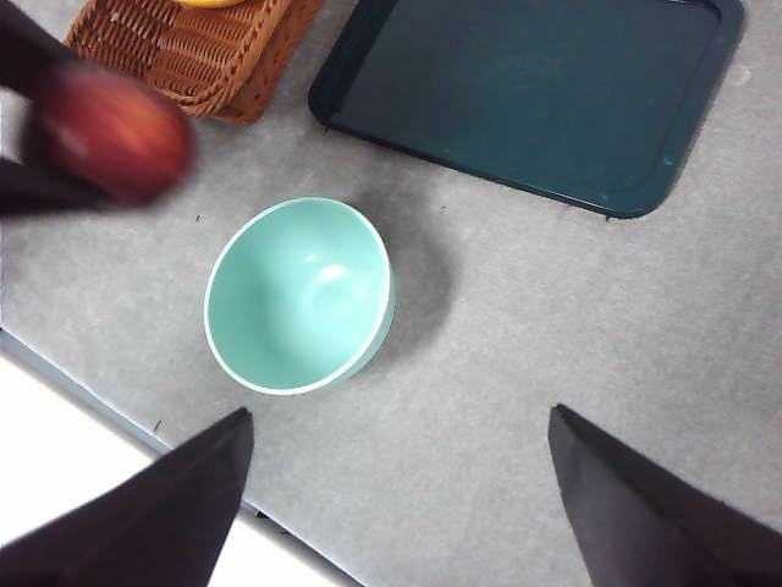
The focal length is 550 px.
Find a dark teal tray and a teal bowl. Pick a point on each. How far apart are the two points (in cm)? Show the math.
Dark teal tray: at (568, 100), depth ≈ 36.1 cm
Teal bowl: at (299, 300), depth ≈ 37.3 cm
Gap in the image plane ≈ 22.1 cm
Depth gap = 37.3 - 36.1 = 1.2 cm
Straight-line distance = √(gap in the image plane² + depth gap²) = √(22.1² + 1.2²) = 22.1 cm
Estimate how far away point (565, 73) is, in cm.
36.8
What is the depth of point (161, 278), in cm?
42.7
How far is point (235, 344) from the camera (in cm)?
34.0
